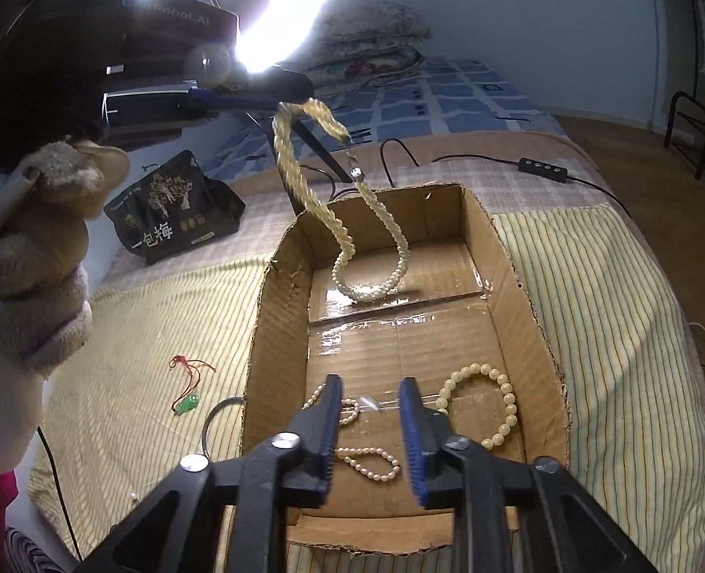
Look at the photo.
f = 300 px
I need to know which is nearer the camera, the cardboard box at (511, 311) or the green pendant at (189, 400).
The cardboard box
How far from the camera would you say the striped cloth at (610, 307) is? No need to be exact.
188 millimetres
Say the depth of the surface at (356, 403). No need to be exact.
207 millimetres
